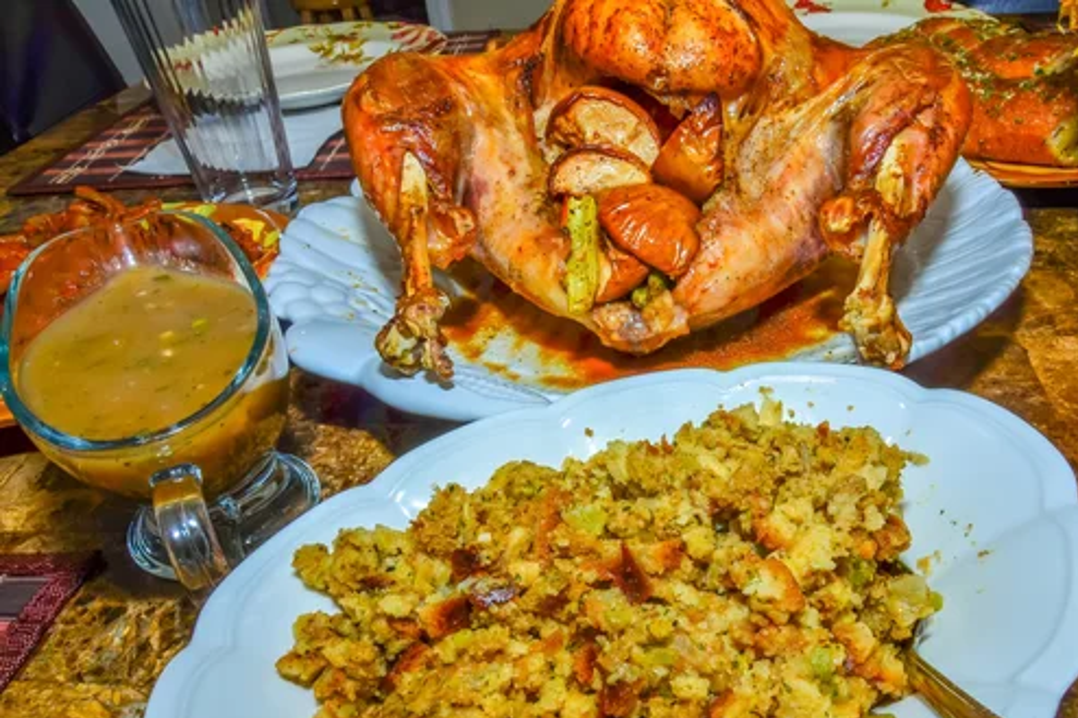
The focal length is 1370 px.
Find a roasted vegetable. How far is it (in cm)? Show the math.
Pixel: (581, 254)
Endpoints: (581, 197), (581, 310)
Apparent span = 310 - 197 = 113 px
True span ≈ 5.4 cm
Depth = focal length · true span / apparent span = 1370 · 5.4 / 113 = 65.5 cm
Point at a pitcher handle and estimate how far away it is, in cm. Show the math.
Pixel: (188, 529)
Endpoints: (171, 468), (206, 590)
Apparent span = √((206 - 171)² + (590 - 468)²) = 127 px
True span ≈ 4.9 cm
Depth = focal length · true span / apparent span = 1370 · 4.9 / 127 = 52.9 cm
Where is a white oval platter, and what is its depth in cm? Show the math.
Pixel: (507, 378)
Endpoints: (278, 313), (1031, 260)
Apparent span = √((1031 - 278)² + (313 - 260)²) = 755 px
True span ≈ 39.4 cm
Depth = focal length · true span / apparent span = 1370 · 39.4 / 755 = 71.5 cm
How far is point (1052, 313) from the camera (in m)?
0.75
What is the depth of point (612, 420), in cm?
58.2
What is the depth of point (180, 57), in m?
0.92
